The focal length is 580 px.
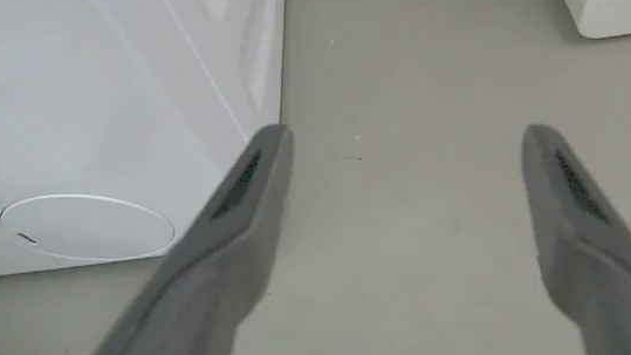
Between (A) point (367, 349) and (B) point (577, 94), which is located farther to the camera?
(B) point (577, 94)

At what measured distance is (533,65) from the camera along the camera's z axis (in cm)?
53.6

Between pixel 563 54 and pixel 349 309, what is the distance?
317 mm

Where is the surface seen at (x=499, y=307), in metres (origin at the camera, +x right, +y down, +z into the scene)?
(0.139, 0.098, 0.437)

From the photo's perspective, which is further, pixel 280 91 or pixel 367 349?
pixel 280 91

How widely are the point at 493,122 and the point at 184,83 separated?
29.8 cm

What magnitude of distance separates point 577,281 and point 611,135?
1.507 feet

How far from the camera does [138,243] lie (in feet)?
1.531

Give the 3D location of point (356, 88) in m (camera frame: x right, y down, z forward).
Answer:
(0.041, -0.089, 0.570)

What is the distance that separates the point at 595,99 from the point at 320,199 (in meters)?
0.269

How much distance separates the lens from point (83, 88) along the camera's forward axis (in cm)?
30.4

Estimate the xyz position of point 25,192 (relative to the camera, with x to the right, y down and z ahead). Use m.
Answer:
(-0.182, 0.008, 0.396)

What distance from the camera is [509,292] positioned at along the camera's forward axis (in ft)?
1.443

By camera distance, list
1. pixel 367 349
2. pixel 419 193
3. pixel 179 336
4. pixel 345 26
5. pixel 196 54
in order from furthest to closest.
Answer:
pixel 345 26 > pixel 419 193 > pixel 367 349 > pixel 196 54 > pixel 179 336

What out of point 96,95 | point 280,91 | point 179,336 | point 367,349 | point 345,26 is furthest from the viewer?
point 345,26

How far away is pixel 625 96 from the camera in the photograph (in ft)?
1.623

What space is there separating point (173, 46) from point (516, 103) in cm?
32.8

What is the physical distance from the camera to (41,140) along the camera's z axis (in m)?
0.343

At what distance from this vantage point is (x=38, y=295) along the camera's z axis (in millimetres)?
525

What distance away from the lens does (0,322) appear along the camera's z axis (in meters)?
0.517

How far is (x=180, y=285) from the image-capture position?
8.0 cm

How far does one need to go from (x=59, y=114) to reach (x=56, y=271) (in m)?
0.252

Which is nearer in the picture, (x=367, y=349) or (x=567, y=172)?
(x=567, y=172)
